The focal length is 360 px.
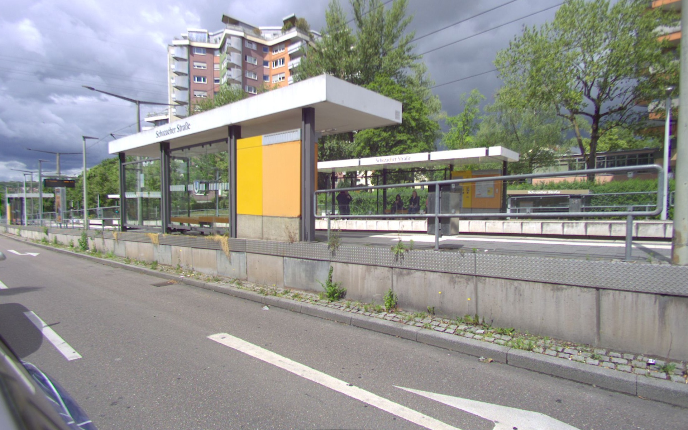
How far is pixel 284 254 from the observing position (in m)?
6.56

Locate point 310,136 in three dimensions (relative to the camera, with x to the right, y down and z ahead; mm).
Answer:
(-486, -1301, 6208)

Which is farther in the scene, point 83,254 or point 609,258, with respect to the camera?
point 83,254

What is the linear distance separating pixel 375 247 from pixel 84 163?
1598 centimetres

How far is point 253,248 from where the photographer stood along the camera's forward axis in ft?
23.7

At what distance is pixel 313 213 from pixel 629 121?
2836 centimetres

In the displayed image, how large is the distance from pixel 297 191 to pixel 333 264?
58.7 inches

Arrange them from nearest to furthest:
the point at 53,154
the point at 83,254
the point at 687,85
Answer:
1. the point at 687,85
2. the point at 83,254
3. the point at 53,154

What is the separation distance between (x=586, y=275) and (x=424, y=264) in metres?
1.75

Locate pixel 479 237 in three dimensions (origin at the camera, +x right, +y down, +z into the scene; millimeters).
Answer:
(2450, 395, 6228)

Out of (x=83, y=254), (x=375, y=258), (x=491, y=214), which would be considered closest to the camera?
(x=491, y=214)

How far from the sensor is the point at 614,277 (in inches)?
133

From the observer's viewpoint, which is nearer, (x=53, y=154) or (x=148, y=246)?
(x=148, y=246)

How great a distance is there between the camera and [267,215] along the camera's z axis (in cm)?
693

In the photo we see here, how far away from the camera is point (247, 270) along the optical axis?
7.35 meters

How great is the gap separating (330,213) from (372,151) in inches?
1366

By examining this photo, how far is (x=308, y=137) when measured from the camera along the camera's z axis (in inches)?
242

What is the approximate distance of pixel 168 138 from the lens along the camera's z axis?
9550mm

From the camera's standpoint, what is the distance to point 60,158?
46.1 m

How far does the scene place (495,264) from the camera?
4.09m

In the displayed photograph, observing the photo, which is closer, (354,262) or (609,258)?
(609,258)

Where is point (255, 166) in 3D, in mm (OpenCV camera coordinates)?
(-1674, -935, 7188)

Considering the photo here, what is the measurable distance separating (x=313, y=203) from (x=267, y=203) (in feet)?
3.80
